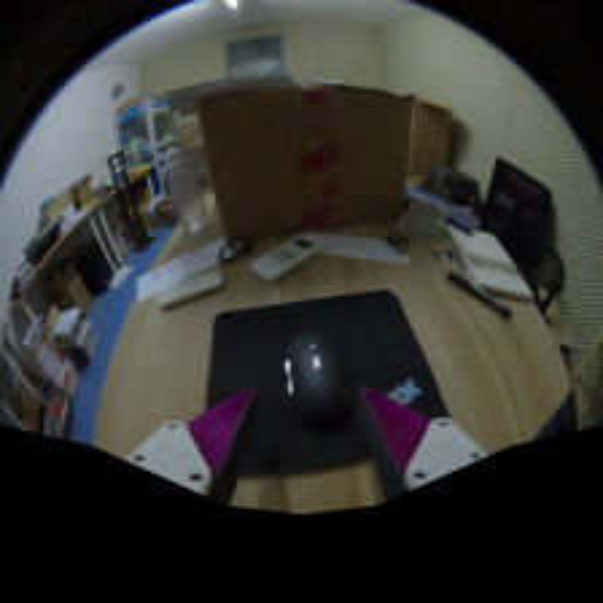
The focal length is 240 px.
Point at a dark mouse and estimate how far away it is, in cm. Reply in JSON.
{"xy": [321, 391], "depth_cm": 19.5}
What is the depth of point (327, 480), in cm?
16.9
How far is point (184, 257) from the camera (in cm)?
45.1
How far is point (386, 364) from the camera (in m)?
0.250
